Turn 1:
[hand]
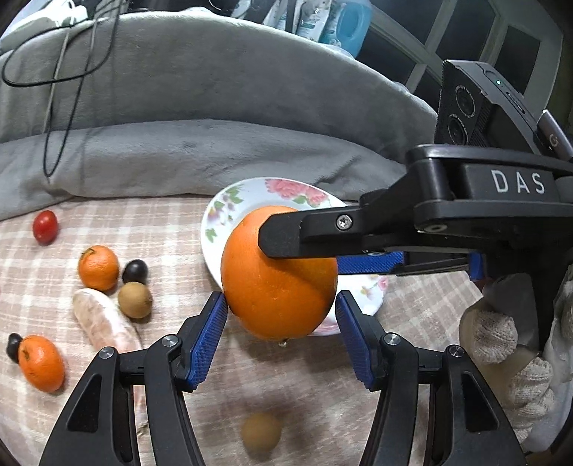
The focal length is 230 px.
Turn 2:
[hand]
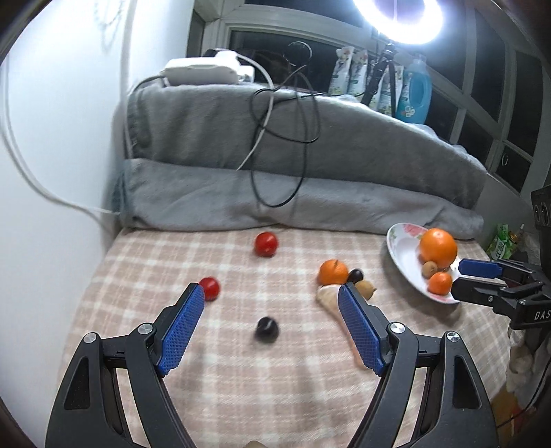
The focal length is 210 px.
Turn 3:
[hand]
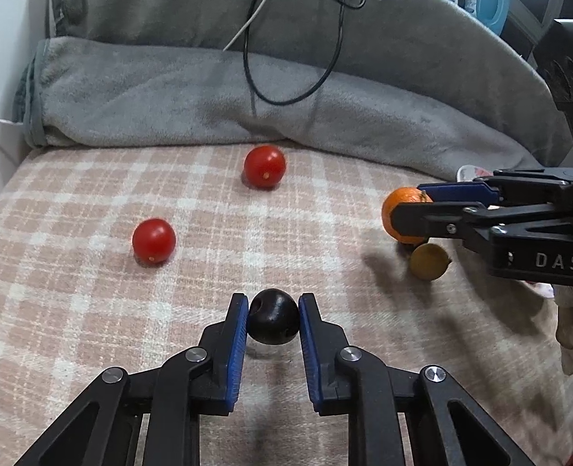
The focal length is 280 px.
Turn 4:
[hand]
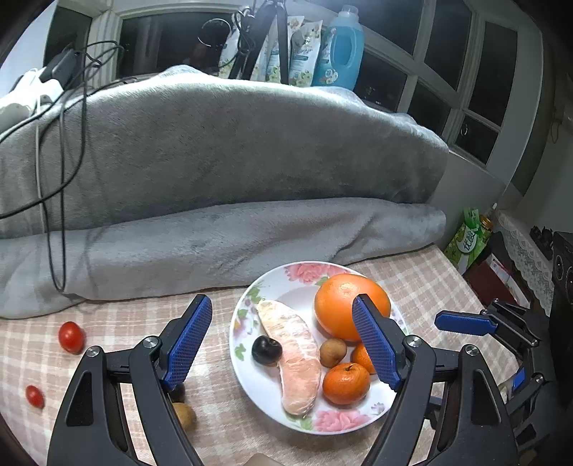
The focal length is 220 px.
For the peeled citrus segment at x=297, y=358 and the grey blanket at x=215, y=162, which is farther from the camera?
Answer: The grey blanket
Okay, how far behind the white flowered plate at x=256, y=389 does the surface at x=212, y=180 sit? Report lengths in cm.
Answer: Around 7.0 cm
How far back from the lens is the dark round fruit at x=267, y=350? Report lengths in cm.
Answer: Around 15.6 cm
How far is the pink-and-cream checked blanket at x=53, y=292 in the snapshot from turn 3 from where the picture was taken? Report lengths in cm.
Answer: Around 11.4 cm
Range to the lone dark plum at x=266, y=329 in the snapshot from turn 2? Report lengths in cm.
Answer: Around 18.4 cm
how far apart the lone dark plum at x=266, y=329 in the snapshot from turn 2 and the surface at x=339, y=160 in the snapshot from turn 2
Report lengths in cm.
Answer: Around 27.8 cm
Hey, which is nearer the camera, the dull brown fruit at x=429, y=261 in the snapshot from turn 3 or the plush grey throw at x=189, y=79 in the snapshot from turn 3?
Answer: The dull brown fruit
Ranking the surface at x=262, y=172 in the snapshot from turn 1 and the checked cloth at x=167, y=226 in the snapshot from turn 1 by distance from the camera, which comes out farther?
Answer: The surface at x=262, y=172 in the snapshot from turn 1
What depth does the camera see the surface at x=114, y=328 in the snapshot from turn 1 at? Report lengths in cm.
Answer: Around 10.5 cm
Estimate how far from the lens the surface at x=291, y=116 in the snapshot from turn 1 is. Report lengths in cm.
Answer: Around 27.2 cm
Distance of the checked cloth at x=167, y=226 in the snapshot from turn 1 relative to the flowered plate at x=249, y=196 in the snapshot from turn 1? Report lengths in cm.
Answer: Around 9.0 cm
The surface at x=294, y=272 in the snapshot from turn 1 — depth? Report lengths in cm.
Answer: Around 10.1 cm
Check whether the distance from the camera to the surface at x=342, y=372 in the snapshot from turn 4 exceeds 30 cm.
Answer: No
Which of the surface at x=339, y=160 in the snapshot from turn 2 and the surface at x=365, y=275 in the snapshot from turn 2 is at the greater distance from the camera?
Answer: The surface at x=339, y=160 in the snapshot from turn 2
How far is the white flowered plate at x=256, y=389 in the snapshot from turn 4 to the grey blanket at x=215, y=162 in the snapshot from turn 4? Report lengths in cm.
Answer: Around 20.2 cm
